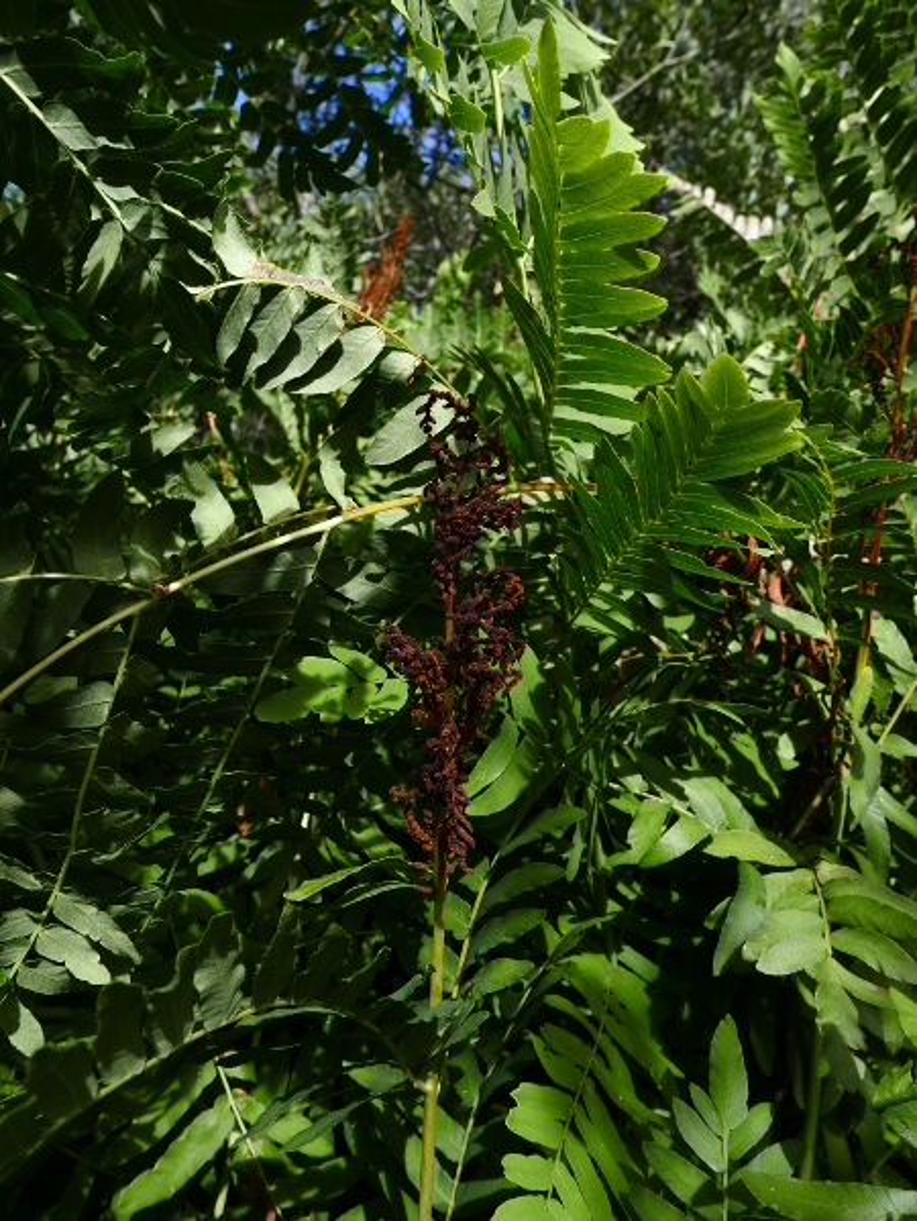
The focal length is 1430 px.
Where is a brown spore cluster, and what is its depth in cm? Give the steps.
Position in the image: (467, 632)
Opposite edges: (439, 881), (471, 396)
Apparent size = √((471 - 439)² + (881 - 396)²) = 486 px
Real size ≈ 23.2 cm
Distance = focal length · real size / apparent size = 1430 · 23.2 / 486 = 68.3 cm
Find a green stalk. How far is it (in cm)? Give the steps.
Position in the image: (812, 1109)
Opposite edges: (807, 1181), (818, 1026)
Apparent size = √((818 - 807)² + (1181 - 1026)²) = 155 px
Real size ≈ 7.7 cm
Distance = focal length · real size / apparent size = 1430 · 7.7 / 155 = 71.0 cm
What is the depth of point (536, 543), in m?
0.82
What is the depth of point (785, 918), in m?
0.69
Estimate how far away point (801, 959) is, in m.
0.67
